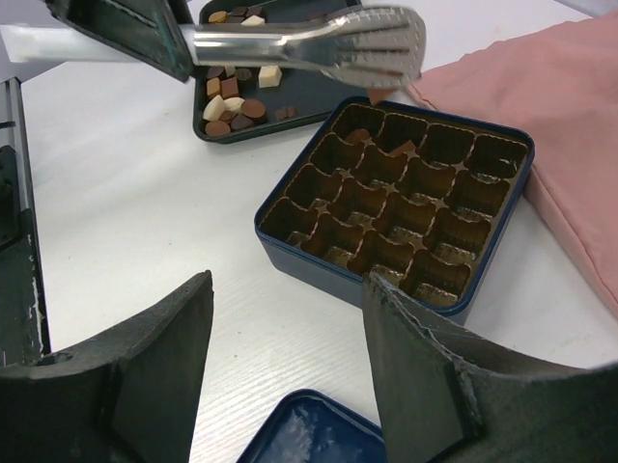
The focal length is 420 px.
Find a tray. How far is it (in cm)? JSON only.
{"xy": [399, 216], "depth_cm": 36.9}
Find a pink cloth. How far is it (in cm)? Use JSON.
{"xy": [592, 82], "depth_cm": 38.4}
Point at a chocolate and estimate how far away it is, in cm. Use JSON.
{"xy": [228, 84], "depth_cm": 54.6}
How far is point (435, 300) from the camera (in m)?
0.327
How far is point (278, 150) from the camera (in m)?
0.481
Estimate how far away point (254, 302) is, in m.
0.379
